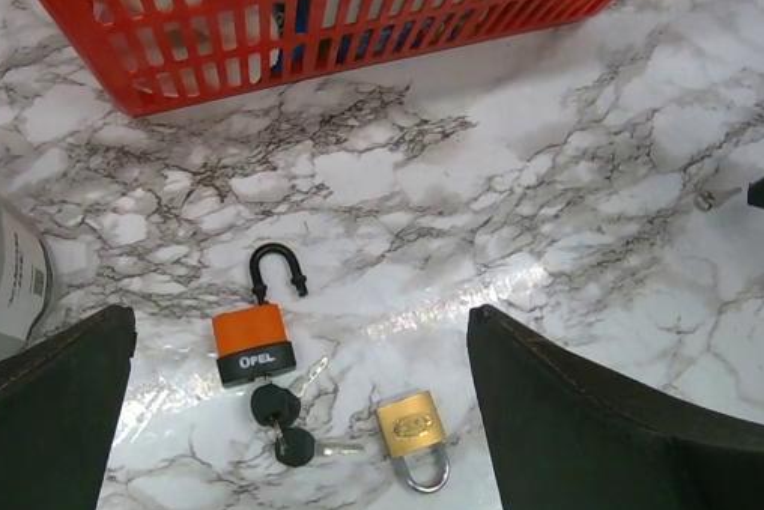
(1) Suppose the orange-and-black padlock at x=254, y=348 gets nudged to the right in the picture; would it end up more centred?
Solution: yes
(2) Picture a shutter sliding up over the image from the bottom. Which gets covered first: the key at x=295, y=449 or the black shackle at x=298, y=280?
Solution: the key
